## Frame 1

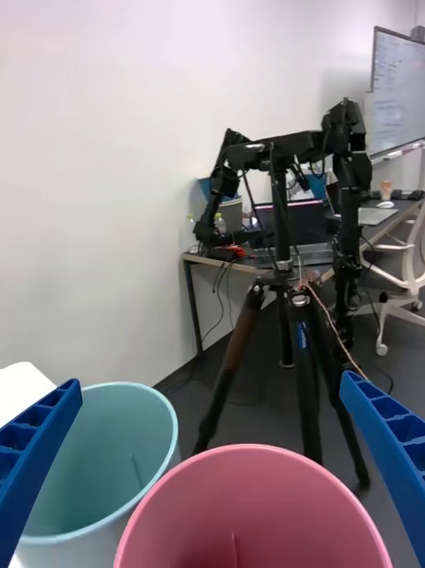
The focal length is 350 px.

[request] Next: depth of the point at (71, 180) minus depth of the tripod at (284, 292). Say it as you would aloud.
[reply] Sixty-five centimetres
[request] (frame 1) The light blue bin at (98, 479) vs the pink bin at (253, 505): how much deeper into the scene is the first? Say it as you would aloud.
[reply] Eleven centimetres
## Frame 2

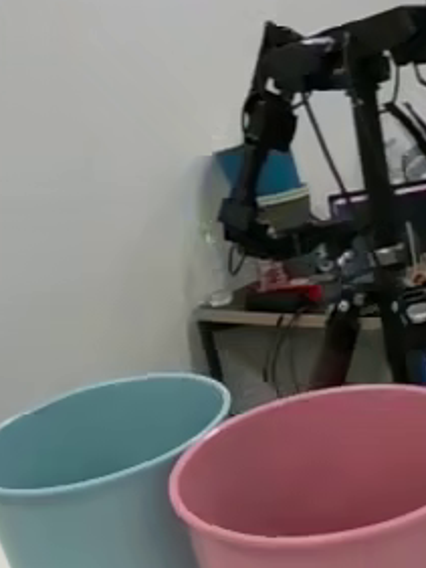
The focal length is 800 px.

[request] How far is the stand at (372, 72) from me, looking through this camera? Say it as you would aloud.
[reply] Ninety-one centimetres
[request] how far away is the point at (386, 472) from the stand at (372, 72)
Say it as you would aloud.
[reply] Fifty-seven centimetres
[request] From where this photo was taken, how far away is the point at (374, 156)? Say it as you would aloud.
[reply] Ninety-three centimetres
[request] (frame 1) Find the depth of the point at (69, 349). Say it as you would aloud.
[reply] One hundred fifty-two centimetres
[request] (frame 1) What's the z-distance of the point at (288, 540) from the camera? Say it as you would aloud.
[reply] Twenty-eight centimetres
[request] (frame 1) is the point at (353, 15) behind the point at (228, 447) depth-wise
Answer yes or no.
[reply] Yes
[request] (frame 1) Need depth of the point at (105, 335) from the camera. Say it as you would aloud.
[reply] One hundred sixty-four centimetres
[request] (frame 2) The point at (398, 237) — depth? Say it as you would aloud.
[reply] Ninety-five centimetres
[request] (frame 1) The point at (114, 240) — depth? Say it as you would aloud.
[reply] One hundred fifty-eight centimetres
